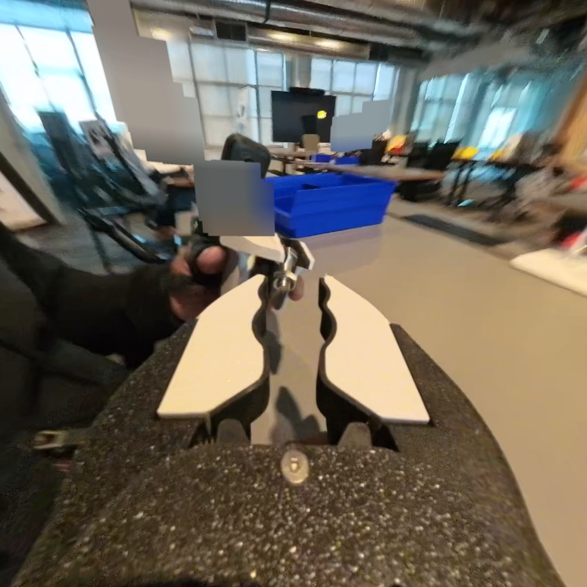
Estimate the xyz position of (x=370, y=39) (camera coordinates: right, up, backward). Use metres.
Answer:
(1.520, 5.039, -4.887)

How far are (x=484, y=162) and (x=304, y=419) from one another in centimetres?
485.4

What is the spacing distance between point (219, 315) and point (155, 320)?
21.5 centimetres

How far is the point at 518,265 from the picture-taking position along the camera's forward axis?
43.6cm

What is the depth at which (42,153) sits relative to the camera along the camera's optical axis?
3.195 metres

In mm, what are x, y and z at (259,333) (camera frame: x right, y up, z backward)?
(-14, -17, -103)

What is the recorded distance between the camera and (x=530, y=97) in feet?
15.366

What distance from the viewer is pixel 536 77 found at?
14.961 feet

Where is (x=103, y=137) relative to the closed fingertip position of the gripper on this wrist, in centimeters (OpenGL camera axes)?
(-162.5, 132.4, -196.8)

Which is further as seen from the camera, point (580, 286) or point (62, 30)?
point (62, 30)

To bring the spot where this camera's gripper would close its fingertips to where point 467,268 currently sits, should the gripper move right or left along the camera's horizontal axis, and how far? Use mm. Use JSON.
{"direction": "right", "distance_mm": 304}

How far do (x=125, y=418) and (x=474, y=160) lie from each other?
5032mm

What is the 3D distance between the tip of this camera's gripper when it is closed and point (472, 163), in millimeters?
5111

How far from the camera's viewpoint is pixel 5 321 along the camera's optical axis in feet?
0.503

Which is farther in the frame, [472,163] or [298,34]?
[298,34]

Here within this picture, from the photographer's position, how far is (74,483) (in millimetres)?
49

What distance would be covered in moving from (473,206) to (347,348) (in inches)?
220.31

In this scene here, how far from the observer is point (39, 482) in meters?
0.117

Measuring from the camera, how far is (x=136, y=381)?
69mm

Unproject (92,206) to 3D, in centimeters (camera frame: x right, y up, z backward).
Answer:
(-273.2, 117.6, -334.3)

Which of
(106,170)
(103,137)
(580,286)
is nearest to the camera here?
(580,286)

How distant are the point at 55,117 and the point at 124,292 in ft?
5.454

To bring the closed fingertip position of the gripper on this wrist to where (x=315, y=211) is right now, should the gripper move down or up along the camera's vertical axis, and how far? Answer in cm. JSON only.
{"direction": "up", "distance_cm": 16.5}

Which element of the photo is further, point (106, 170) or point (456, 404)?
point (106, 170)

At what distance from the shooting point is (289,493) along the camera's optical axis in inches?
1.76

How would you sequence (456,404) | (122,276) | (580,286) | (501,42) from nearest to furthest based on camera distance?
(456,404), (122,276), (580,286), (501,42)

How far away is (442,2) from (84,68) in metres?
6.086
